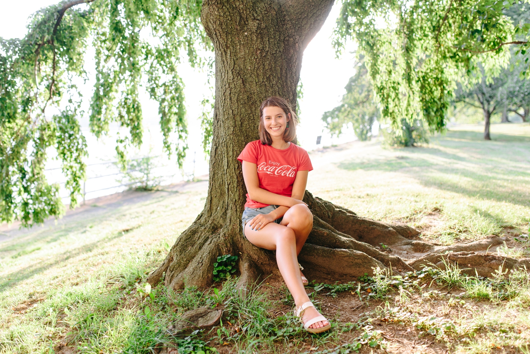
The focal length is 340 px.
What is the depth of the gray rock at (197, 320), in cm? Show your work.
Edges: (172, 327), (222, 311)
Real span ≈ 37.2 cm
Apparent span = √((222 - 172)² + (327 - 311)²) = 52 px
Depth = focal length · real span / apparent span = 340 · 37.2 / 52 = 243.2 cm
